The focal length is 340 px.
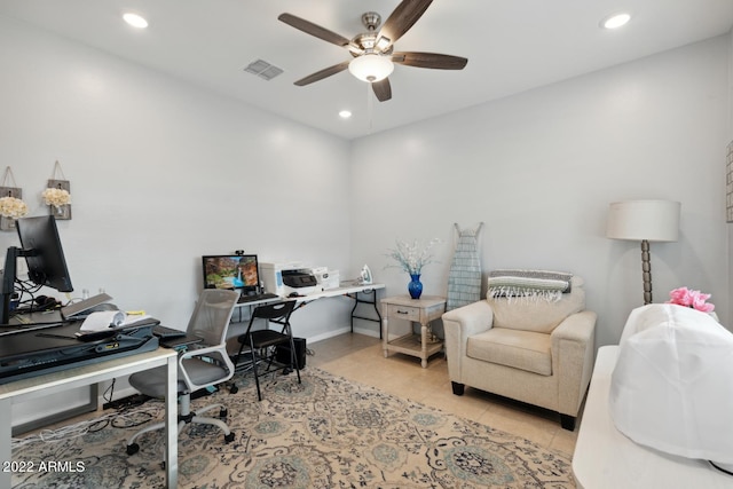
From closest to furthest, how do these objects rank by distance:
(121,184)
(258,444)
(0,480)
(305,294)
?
(0,480), (258,444), (121,184), (305,294)

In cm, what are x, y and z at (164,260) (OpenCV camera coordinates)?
(-177, 14, 296)

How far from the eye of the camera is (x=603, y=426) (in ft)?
3.17

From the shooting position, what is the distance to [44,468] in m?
1.90

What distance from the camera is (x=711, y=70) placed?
2488 millimetres

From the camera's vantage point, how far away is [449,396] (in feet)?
9.09

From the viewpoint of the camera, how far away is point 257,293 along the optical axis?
3.40m

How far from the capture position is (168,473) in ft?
5.32

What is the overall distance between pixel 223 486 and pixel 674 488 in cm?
188

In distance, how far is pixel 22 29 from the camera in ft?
7.53

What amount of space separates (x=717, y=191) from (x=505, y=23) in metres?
1.97

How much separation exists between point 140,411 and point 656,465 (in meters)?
3.01

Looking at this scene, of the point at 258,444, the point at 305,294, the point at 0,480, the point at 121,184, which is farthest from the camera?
the point at 305,294

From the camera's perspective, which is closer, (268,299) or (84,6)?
(84,6)

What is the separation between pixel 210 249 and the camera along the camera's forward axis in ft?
10.8

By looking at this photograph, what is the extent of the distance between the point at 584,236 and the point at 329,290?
2569 millimetres

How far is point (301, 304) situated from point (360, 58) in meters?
2.28

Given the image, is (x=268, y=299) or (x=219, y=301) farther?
(x=268, y=299)

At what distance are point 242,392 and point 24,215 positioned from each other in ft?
6.52

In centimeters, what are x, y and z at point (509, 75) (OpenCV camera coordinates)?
(127, -150, 299)

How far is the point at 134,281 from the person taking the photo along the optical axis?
2773 mm

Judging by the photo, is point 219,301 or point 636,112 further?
point 636,112

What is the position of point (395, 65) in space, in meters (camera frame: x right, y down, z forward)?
(0.25, -1.51, 2.84)
